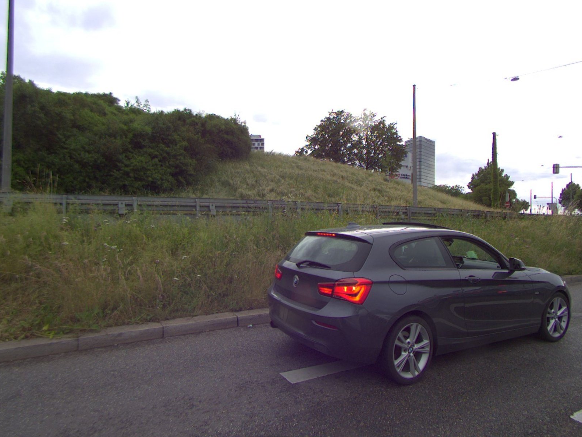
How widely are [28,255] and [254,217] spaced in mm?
4206

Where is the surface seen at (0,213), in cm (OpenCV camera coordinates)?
(-521, -9, 624)

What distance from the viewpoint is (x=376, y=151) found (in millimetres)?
52456

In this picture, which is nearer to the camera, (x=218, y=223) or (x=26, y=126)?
(x=218, y=223)

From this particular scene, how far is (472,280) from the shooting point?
3.86 meters

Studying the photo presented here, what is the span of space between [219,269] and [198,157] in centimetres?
2265

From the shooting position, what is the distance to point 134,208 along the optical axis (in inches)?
285

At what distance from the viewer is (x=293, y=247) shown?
4.34m

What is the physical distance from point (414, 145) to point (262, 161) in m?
13.6

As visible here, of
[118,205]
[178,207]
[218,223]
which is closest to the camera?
[218,223]

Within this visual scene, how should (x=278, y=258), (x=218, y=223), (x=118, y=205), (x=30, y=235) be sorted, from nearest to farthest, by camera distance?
(x=278, y=258)
(x=30, y=235)
(x=218, y=223)
(x=118, y=205)

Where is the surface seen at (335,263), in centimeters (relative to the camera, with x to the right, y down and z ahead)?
(40, 39, 325)

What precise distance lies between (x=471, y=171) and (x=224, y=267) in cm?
8168

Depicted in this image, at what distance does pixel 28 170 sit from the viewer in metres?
19.3

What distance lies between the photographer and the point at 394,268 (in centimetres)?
341

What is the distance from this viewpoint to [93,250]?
5750 mm

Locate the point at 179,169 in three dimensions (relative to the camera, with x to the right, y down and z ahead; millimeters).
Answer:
(-7828, -3328, 24888)

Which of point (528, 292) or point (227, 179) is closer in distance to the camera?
point (528, 292)

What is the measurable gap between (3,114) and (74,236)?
1551 cm

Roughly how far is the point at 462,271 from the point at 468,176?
80.7 meters

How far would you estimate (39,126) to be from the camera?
65.0 feet

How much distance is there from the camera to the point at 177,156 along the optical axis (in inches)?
932

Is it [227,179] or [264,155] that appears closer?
[227,179]
